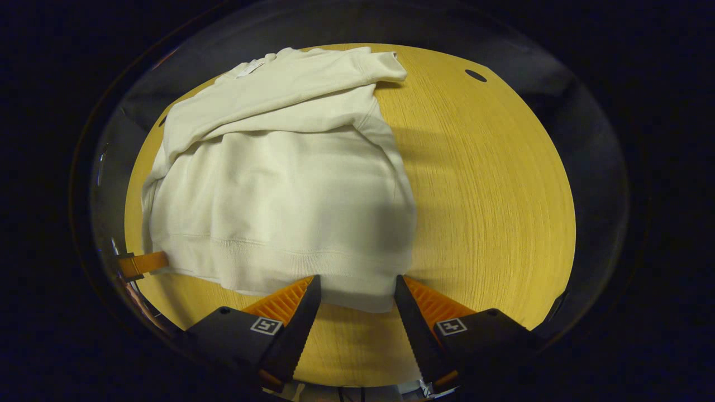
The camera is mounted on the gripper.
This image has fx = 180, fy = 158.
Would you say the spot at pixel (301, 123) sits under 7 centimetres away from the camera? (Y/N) N
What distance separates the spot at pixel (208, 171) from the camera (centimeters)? about 15 centimetres
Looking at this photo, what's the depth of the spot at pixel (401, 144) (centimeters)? about 17 centimetres
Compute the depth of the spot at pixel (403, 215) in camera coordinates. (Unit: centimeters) about 14 centimetres
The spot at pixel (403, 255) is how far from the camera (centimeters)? about 14 centimetres
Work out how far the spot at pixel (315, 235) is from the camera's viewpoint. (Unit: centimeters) about 14 centimetres
